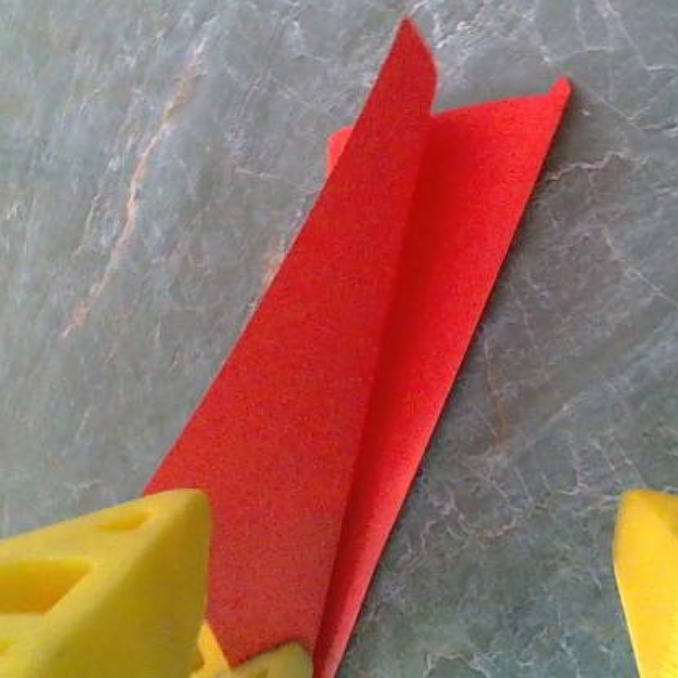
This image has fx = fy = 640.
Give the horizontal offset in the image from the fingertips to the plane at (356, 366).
Left 1.4 cm.
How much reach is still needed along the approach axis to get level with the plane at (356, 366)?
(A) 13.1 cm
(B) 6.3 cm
B
